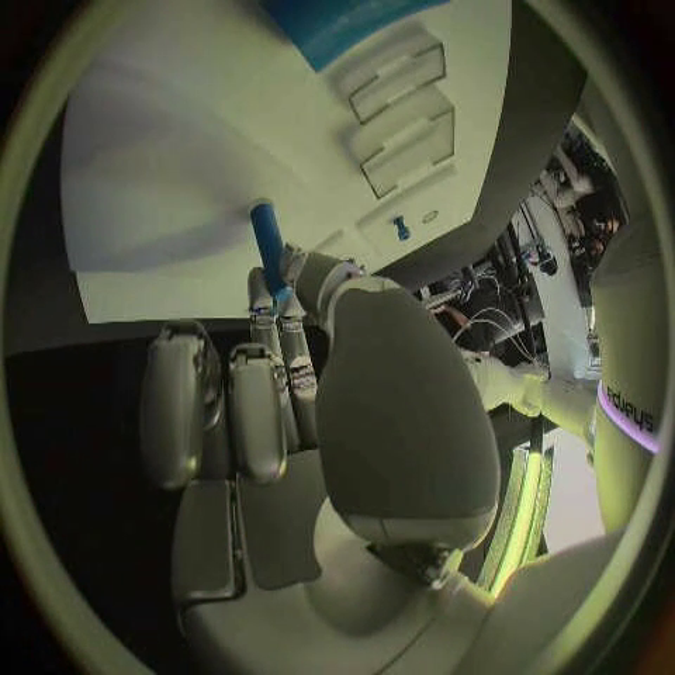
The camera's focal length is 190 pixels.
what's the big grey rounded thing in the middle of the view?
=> part of the robot hand's thumb
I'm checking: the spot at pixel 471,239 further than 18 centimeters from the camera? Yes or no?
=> yes
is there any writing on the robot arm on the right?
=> yes, there's some dark lettering near the purple ring.
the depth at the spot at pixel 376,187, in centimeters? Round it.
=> 12 centimeters
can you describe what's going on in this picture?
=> a grey robot hand is pinching an object over a pale work surface, seen through a round wide-angle view. there are some clear rectangular pieces on the surface. off to the right there's a cluttered area with wires and part of another robot arm with a glowing purple ring.
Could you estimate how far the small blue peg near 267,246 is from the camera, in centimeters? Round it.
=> 12 centimeters
